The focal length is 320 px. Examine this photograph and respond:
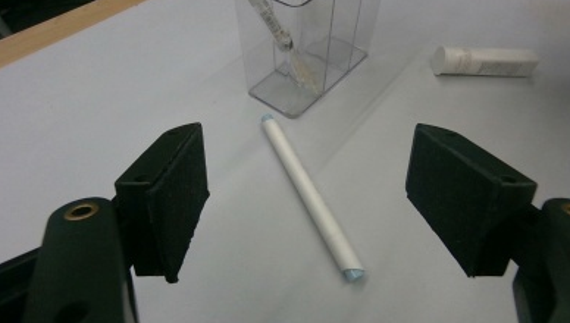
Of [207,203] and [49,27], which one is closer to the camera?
[207,203]

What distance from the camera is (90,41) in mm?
359

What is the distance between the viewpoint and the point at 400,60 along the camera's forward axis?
12.86 inches

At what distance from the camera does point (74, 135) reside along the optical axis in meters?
0.274

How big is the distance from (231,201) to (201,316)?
0.254 ft

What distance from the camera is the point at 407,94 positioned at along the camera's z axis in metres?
0.297

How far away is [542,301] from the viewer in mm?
64

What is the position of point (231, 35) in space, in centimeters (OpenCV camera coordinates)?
(-6.0, -14.2, 35.8)

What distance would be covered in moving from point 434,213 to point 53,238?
0.314 ft

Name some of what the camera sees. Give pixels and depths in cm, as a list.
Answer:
- capped tube [485, 59]: 29.3 cm

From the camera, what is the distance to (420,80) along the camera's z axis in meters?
0.308

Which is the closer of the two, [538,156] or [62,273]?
[62,273]

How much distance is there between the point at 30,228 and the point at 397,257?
0.252 m

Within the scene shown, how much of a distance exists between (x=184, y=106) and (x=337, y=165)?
0.150 metres

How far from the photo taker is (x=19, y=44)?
1.276 ft

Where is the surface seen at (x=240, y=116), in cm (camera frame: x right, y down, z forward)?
(-4.0, -4.0, 28.4)

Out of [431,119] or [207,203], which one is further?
[431,119]

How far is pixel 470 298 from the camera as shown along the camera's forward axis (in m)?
0.189
